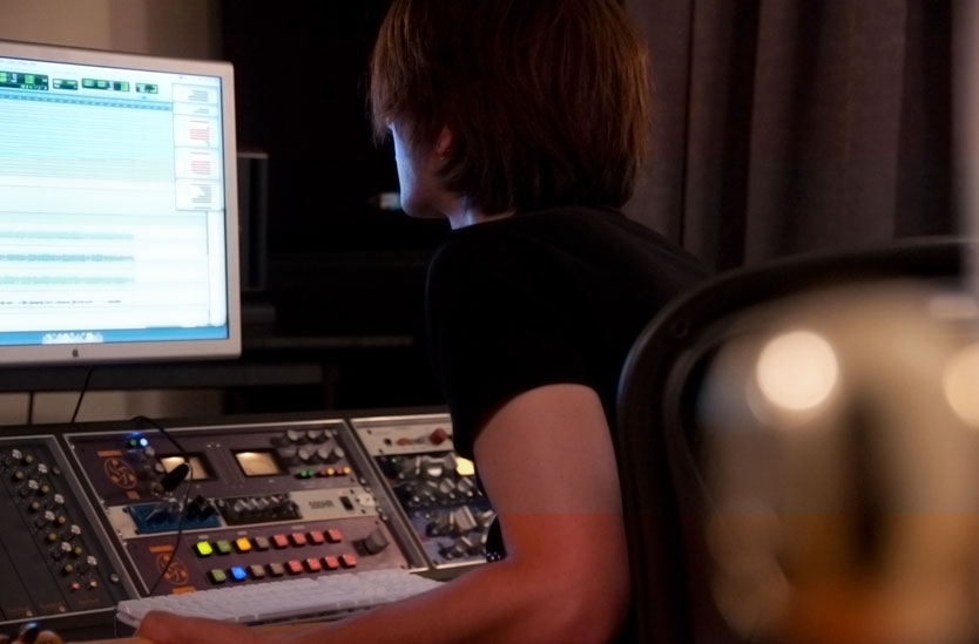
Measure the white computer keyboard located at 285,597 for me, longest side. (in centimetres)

43.6 centimetres

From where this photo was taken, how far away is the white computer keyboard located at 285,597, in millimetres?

2628 millimetres

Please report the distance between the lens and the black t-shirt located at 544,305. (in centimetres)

216.6 centimetres

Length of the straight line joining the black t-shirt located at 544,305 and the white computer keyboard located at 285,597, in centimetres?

68.9 centimetres

